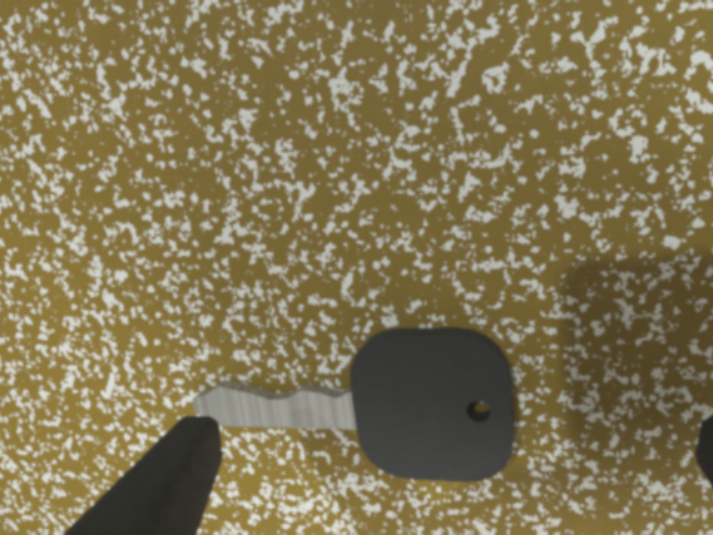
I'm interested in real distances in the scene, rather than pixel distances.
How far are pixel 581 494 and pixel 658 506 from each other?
1.3cm

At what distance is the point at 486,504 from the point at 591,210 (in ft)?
0.187

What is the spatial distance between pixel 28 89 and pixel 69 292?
0.126 ft

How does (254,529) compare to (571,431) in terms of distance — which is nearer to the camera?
(571,431)

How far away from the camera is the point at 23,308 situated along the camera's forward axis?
128mm

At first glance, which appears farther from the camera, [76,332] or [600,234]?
[76,332]

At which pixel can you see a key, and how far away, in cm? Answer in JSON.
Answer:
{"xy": [400, 404], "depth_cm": 10.5}

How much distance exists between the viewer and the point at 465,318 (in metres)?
0.101

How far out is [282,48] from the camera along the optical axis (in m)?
0.097

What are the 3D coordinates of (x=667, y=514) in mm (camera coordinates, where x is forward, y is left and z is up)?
(100, -53, -42)

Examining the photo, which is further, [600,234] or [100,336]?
[100,336]

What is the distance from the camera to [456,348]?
0.325 feet

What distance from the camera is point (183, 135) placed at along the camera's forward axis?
0.107 metres

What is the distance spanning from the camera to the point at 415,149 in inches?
3.76

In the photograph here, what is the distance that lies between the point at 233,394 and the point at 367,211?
0.044m

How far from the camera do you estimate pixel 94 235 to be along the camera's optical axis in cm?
11.8

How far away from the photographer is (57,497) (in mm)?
141

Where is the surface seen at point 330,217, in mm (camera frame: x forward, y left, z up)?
(103, 4, 8)
